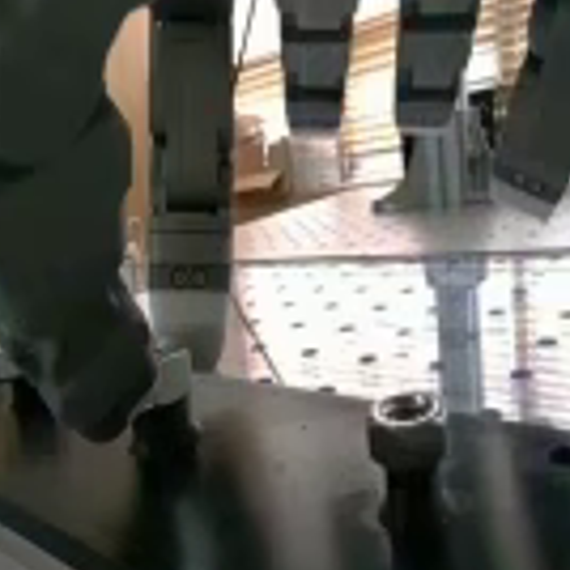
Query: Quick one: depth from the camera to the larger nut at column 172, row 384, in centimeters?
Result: 13.6 cm
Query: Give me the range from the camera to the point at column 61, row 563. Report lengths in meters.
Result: 0.115 m
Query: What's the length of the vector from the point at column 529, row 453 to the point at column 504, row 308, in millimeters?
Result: 113 mm
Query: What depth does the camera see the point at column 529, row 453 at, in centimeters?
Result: 11.0 cm
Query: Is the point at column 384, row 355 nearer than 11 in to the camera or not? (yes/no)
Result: yes
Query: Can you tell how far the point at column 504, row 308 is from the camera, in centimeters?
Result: 21.6 cm
